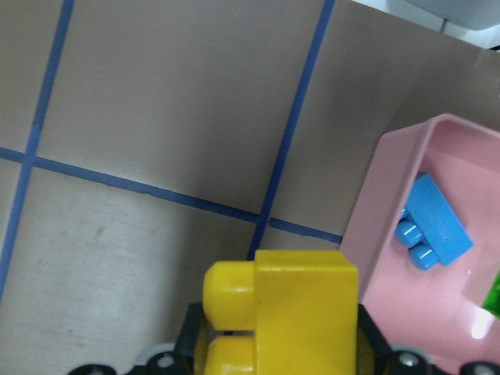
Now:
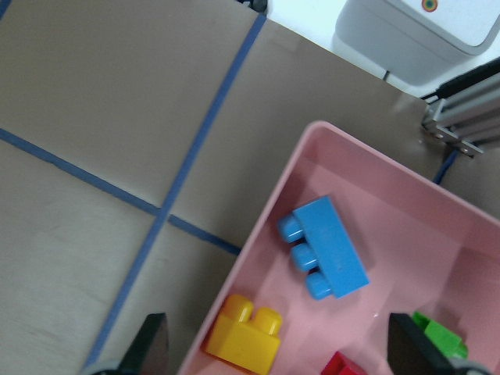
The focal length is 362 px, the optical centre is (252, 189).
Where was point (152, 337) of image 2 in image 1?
on the gripper
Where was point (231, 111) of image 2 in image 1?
[311, 104]
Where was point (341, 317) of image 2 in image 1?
[443, 277]
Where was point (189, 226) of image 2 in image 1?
[290, 225]
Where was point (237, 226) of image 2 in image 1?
[336, 215]
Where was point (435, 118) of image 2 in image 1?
out of view
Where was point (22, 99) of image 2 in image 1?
[100, 135]
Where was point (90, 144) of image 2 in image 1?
[179, 167]
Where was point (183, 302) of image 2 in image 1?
hidden
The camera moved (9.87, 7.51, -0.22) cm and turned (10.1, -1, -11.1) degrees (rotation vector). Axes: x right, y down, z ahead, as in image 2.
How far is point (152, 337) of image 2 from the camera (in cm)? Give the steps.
Match in image 1: it moves with the camera, so can't triangulate
Estimated depth ≈ 12.5 cm
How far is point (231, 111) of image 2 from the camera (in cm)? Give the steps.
Match in image 1: (311, 104)
Lens distortion: small
With the camera's turn undone = (311, 104) rotated by (-10.1, 1, 11.1) degrees = (325, 182)
Parallax in x = 325 - 231 = 94 px
Pixels from centre = 325 - 252 = 73 px
Depth = (focal length · move right - pixels from centre · move ahead) / parallax = (362 · 9.87 - 73 · (-0.22)) / 94 = (3572.94 - (-16.06)) / 94 = 3589 / 94 = 38.2 cm
